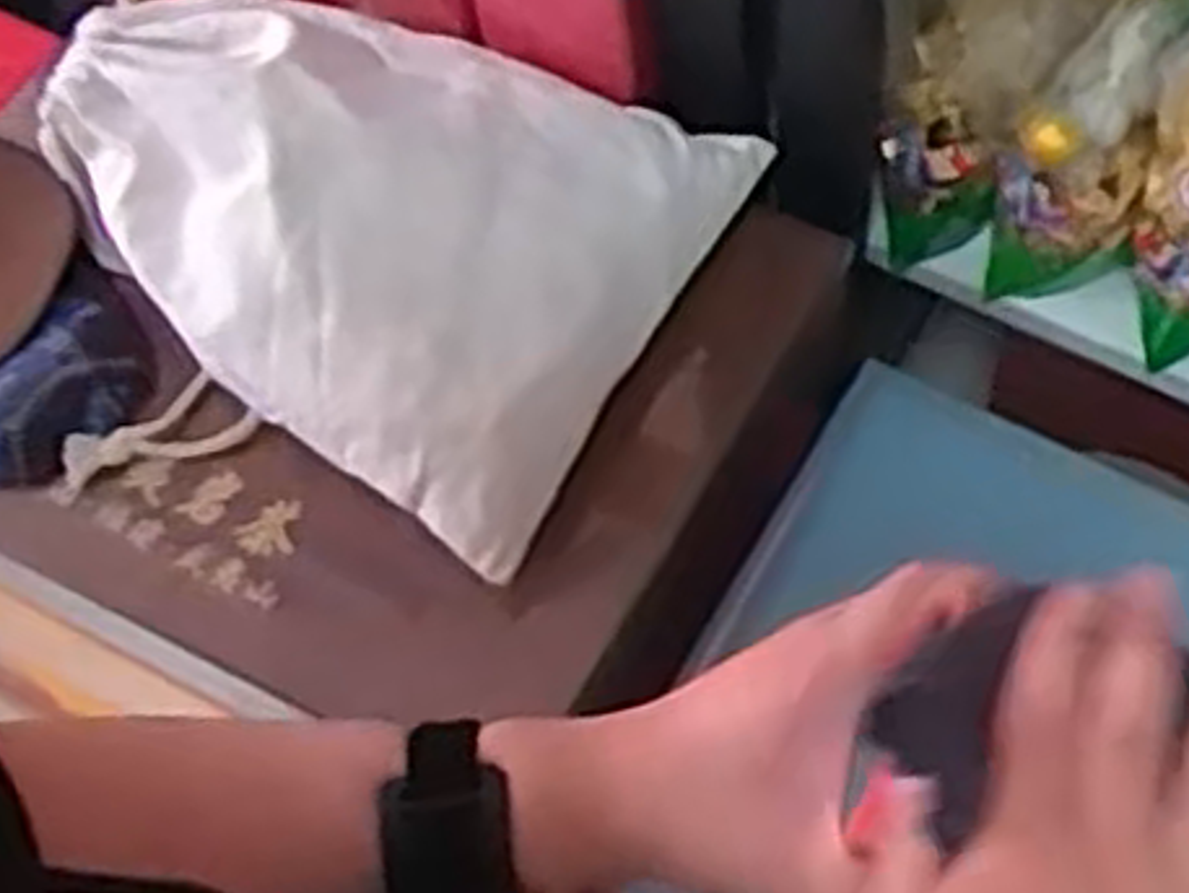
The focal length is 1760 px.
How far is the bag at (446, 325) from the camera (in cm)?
69.2
